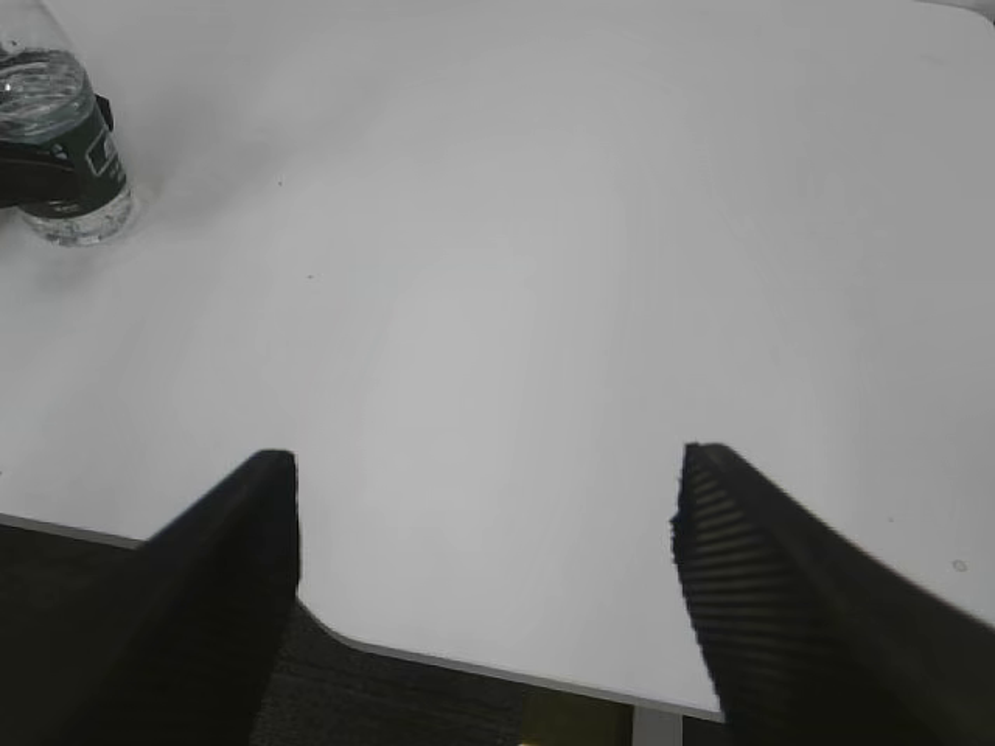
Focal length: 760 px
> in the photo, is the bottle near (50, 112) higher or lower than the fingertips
higher
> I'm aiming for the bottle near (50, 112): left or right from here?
left
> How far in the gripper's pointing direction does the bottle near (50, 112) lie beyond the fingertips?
0.300 m
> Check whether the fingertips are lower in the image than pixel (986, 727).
no
